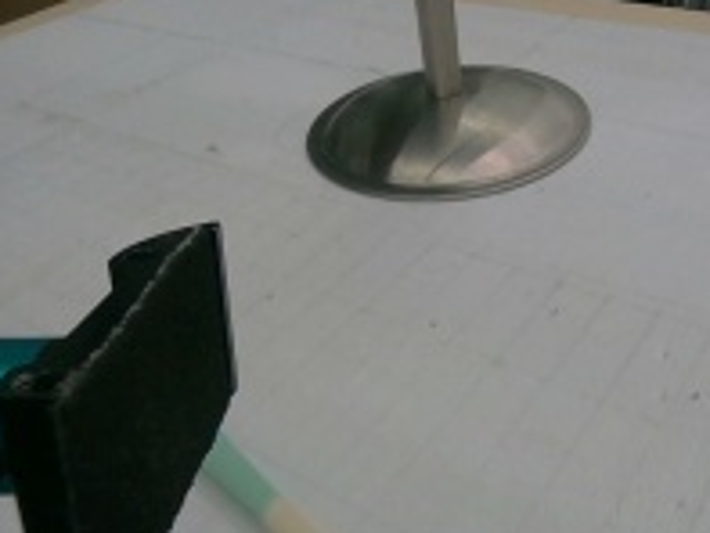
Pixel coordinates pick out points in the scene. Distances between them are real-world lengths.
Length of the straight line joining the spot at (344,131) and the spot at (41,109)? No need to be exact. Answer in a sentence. The distance separating the spot at (344,131) and the spot at (41,109) is roughly 21 centimeters.
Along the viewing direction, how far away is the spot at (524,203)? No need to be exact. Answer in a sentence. Along the camera's viewing axis, the spot at (524,203) is 34 centimeters out.
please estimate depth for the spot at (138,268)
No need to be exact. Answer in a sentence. Measured from the camera, the spot at (138,268) is 9 centimeters away.
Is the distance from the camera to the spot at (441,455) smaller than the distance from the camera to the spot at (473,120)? yes
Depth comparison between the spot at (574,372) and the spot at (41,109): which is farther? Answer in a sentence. From the camera's viewpoint, the farther of the spot at (574,372) and the spot at (41,109) is the spot at (41,109).
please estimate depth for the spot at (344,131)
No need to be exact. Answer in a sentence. From where the picture was taken, the spot at (344,131) is about 41 centimeters away.
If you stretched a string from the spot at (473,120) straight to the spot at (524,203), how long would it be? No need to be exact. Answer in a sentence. The spot at (473,120) and the spot at (524,203) sit about 7 centimeters from each other.
